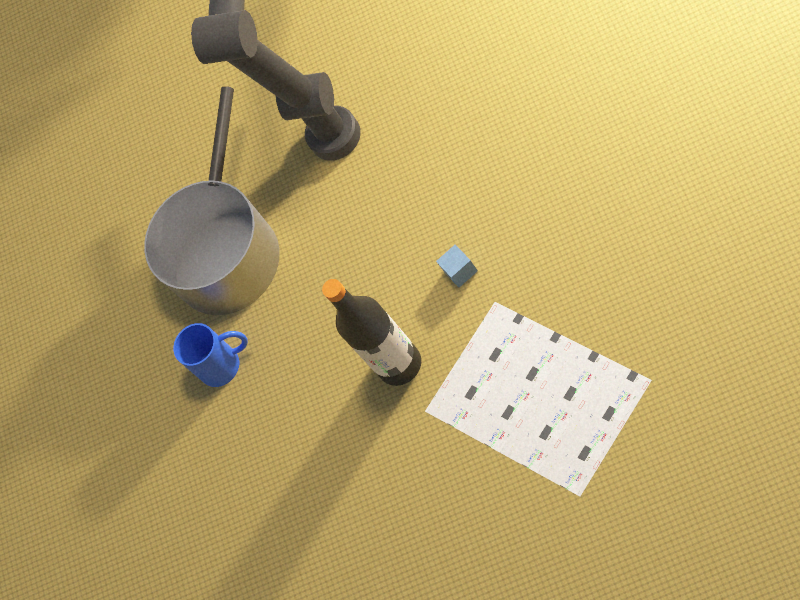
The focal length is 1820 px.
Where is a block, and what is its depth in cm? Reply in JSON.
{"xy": [457, 266], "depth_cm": 292.0}
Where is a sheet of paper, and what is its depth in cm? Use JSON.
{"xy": [538, 397], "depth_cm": 282.6}
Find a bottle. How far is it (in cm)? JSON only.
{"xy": [373, 335], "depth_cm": 275.5}
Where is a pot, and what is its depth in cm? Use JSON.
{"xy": [212, 238], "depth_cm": 314.7}
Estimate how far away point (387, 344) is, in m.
2.80
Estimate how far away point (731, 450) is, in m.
2.69
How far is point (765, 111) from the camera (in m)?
2.90
